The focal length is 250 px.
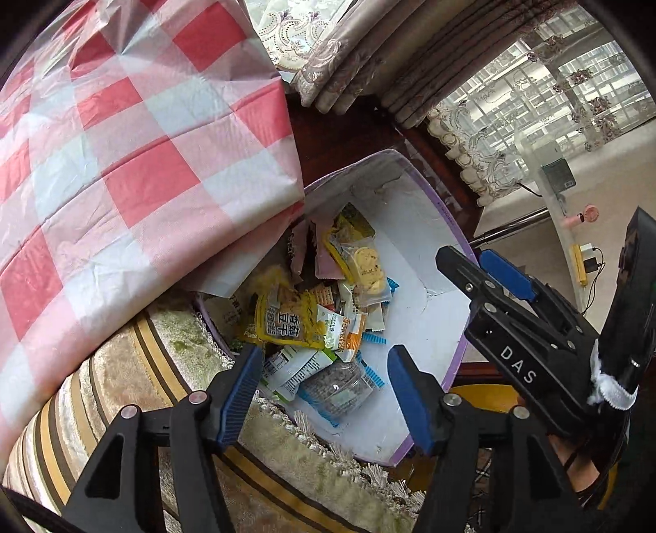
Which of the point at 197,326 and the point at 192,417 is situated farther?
the point at 197,326

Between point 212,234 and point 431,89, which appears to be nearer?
point 212,234

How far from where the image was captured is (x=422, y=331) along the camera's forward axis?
36.6 cm

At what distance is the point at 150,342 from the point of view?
0.110 metres

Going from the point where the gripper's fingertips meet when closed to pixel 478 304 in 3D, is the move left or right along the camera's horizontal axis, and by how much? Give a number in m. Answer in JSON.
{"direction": "right", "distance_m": 0.075}

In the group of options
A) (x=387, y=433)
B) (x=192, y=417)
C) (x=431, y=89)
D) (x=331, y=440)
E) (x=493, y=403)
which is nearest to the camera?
(x=192, y=417)

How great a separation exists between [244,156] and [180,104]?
80mm

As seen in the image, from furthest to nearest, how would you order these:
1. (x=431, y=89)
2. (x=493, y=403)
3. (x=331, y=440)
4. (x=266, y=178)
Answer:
(x=431, y=89) > (x=493, y=403) > (x=331, y=440) > (x=266, y=178)

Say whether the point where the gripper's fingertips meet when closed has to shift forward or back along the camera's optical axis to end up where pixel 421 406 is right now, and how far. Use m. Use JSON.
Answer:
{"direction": "back", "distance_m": 0.060}

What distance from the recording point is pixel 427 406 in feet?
0.229

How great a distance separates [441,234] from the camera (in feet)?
1.126

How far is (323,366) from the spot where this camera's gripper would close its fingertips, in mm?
139

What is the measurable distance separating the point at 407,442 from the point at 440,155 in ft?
5.824

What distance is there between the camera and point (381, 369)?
33.6 cm

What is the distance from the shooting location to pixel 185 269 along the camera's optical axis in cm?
13.4

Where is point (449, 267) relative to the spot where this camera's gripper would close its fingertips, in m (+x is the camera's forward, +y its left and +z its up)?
(0.013, -0.079, 0.044)

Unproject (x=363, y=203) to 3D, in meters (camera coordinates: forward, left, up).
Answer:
(0.388, -0.063, 0.127)

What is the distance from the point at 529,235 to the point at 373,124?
119.7 centimetres

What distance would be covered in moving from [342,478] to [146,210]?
0.616 feet

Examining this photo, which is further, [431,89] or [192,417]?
[431,89]

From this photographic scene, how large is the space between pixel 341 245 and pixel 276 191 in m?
0.155

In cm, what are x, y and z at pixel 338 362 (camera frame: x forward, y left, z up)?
(28.1, -1.7, -9.2)

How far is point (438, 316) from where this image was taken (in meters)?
0.366

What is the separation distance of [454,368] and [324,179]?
0.254m

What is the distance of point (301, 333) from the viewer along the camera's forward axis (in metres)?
0.257

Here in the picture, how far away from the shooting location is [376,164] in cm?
30.8

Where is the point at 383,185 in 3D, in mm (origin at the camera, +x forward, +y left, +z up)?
(348, -88, 144)
